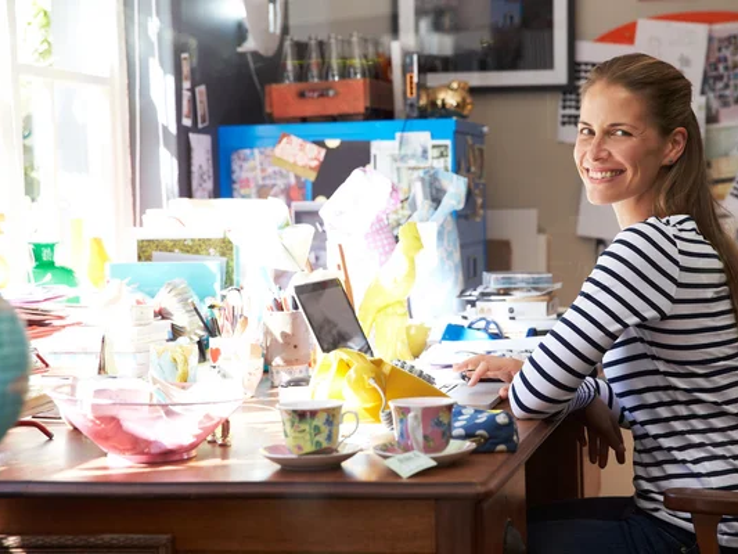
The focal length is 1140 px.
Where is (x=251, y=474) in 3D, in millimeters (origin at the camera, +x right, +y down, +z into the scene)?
(-150, 252, 1461)

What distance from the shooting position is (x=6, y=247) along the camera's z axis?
2551 millimetres

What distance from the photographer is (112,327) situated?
2.07 m

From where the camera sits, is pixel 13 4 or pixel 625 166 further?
pixel 13 4

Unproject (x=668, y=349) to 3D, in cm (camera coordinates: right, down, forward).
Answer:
(47, 11, 179)

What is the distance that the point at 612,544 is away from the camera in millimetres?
1791

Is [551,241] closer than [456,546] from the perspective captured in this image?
No

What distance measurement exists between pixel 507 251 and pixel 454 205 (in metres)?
0.86

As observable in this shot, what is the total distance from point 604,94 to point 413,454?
0.81 metres

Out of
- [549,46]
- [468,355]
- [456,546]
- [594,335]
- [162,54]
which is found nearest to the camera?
[456,546]

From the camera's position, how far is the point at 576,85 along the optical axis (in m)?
4.06

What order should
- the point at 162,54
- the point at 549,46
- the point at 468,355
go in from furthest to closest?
1. the point at 549,46
2. the point at 162,54
3. the point at 468,355

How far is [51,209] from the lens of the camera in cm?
284

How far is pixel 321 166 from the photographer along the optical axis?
3.48 metres

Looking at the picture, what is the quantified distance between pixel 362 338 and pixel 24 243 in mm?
869

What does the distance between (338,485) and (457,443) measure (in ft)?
0.66

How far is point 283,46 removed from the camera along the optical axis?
3911 millimetres

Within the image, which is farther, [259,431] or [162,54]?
[162,54]

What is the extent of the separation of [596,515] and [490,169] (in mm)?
2298

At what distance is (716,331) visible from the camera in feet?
5.86

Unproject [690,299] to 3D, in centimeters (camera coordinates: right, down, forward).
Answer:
(50, 4, 176)

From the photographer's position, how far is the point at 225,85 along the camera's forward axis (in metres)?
3.63

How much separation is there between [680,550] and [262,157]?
2107 mm
